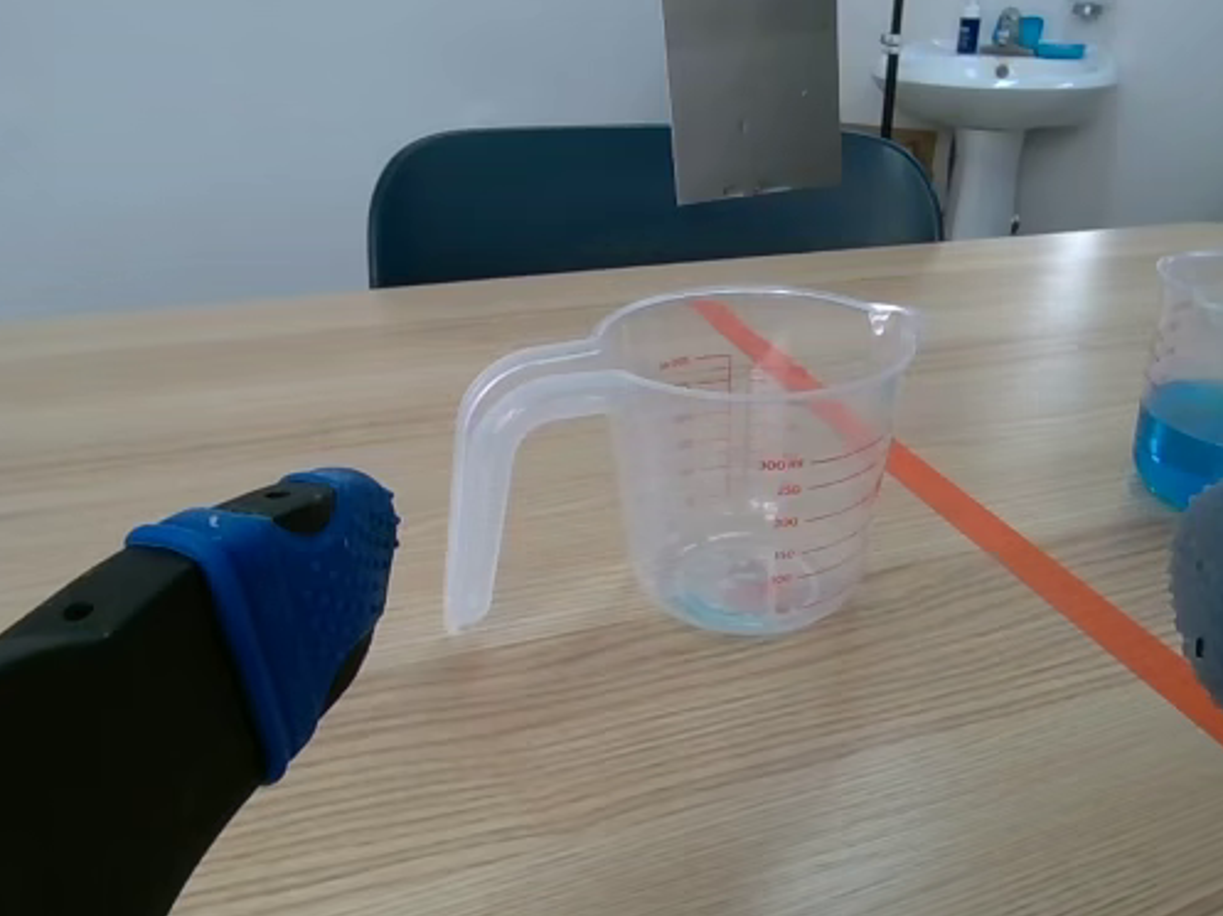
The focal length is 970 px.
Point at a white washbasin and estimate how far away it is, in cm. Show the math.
Pixel: (956, 92)
Endpoints: (1004, 128), (1008, 57)
Apparent size = √((1008 − 1004)² + (128 − 57)²) = 71 px
True size ≈ 13.9 cm
Distance from the camera = focal length × true size / apparent size = 970 × 13.9 / 71 = 189.9 cm
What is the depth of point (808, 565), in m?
0.283
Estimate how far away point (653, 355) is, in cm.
31.2
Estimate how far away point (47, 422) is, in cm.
42.2
